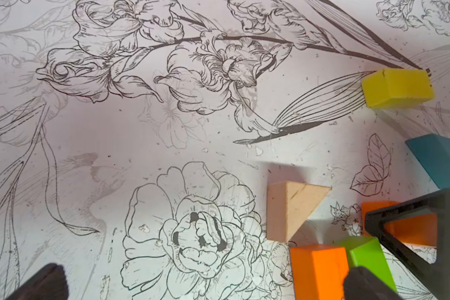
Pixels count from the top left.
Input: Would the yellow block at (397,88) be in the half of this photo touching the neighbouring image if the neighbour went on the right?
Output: yes
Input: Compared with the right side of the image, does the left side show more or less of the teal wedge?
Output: less
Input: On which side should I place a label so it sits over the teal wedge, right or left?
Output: right
